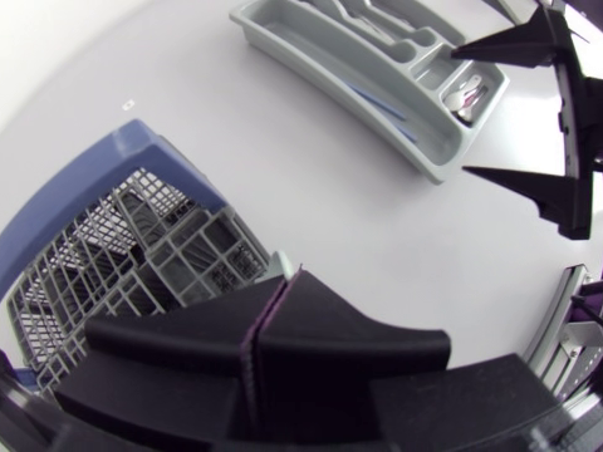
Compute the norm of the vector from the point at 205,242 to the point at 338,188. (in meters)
0.175 meters
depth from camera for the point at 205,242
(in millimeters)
164 millimeters
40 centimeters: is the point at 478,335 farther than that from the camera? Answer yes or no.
No
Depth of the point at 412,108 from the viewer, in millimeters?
319 millimeters
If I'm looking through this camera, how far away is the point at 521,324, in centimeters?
26.3 centimeters
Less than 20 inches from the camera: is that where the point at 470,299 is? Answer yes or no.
Yes
